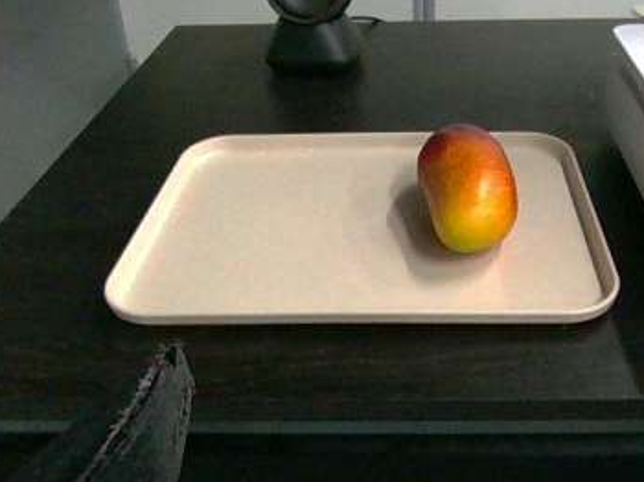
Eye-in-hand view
- Tapping the round black scanner on its right side as the camera sees it: will that move the round black scanner away from the dark red mango?
- yes
- If a sideways scanning beam hits the dark red mango after the round black scanner, is it travelling toward the right or left?
- right
- Adding atmospheric haze in post, where far objects fade toward gray, which of the dark red mango or the round black scanner would fade more toward gray?
- the round black scanner
- Compared with the round black scanner, does the dark red mango have more room between it and the photo's bottom edge?
- no
